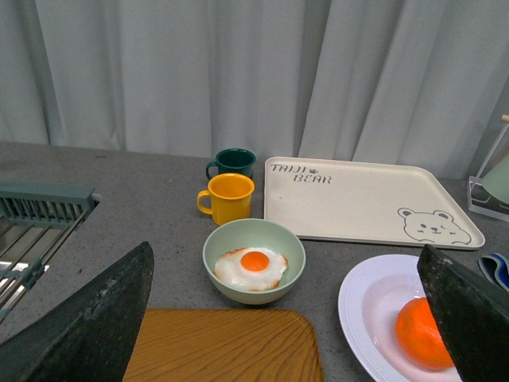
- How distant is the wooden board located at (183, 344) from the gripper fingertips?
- 29.6 cm
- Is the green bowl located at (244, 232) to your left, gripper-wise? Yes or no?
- yes
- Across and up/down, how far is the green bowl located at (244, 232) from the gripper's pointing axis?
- left: 2.4 cm and down: 21.3 cm
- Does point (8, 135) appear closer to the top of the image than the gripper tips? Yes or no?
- yes
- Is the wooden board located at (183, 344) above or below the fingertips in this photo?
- below
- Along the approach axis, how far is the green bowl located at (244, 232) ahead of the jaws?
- 29.8 cm
